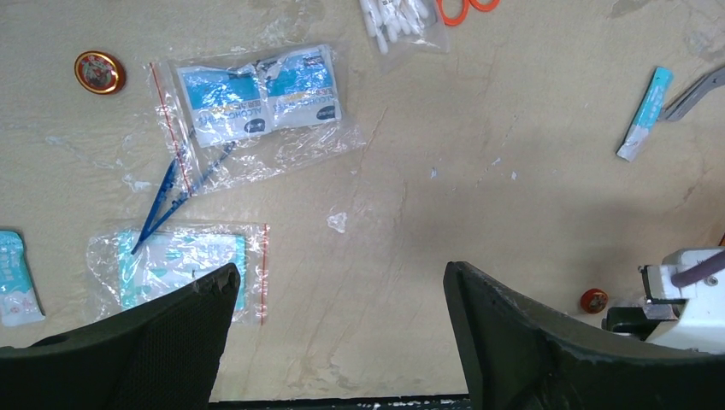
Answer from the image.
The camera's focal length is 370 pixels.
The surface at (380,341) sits 33.7 centimeters from the camera.
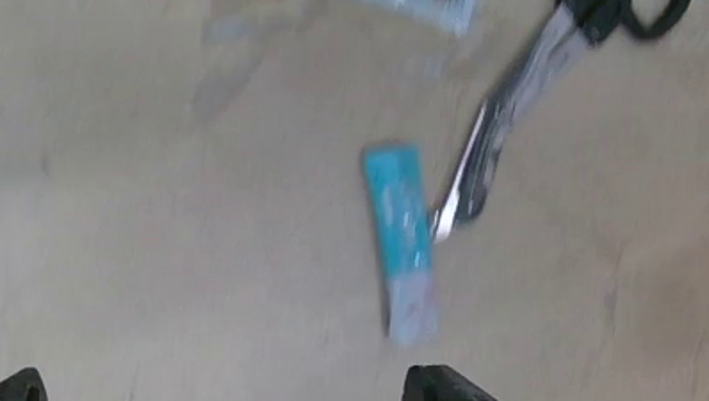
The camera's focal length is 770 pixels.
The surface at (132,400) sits 27.2 centimeters from the camera.
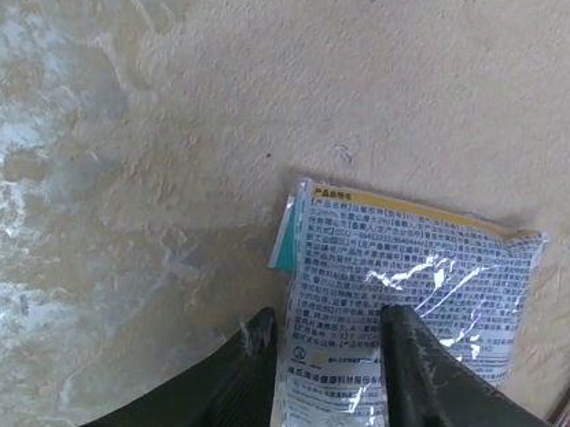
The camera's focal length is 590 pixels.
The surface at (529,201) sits 16.8 centimeters from the camera.
